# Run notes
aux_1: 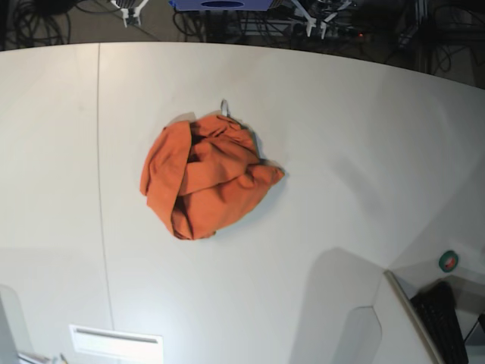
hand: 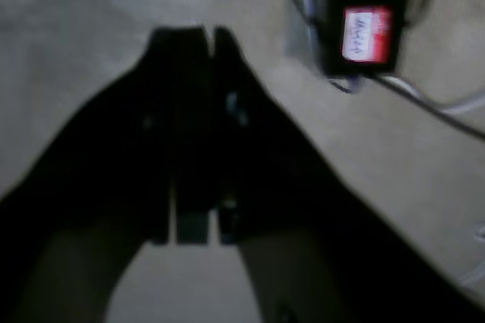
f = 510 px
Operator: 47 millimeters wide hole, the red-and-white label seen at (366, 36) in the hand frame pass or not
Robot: No.
